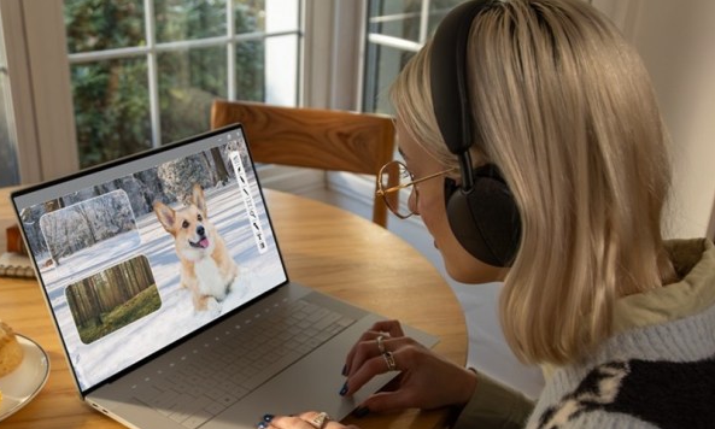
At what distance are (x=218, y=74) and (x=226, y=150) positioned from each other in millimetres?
1275

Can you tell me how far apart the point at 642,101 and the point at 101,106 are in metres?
1.68

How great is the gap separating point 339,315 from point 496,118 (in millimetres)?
510

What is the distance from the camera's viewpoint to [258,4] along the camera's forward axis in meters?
2.41

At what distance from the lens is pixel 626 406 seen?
2.14 feet

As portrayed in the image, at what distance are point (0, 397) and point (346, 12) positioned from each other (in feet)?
6.00

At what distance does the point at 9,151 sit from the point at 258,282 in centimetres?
113

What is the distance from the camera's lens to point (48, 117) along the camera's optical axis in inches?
76.0

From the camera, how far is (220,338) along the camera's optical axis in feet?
3.49

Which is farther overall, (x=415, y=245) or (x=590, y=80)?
(x=415, y=245)

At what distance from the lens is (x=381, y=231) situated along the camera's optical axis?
1.52 m

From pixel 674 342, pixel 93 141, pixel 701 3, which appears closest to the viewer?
pixel 674 342

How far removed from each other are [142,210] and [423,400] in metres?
0.44

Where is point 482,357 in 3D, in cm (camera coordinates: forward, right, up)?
(241, 38, -44)

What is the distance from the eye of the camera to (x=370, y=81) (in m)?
2.55

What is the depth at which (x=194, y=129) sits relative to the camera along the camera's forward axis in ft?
7.75

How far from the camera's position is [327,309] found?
117 centimetres

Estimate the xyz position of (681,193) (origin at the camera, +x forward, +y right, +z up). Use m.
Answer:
(1.86, 0.74, 0.05)

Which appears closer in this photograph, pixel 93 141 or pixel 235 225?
pixel 235 225

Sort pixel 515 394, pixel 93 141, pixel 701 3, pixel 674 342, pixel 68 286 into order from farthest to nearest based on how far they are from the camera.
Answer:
1. pixel 93 141
2. pixel 701 3
3. pixel 515 394
4. pixel 68 286
5. pixel 674 342

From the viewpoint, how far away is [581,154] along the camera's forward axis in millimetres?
712

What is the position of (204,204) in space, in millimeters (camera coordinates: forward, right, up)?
(1102, -220, 15)
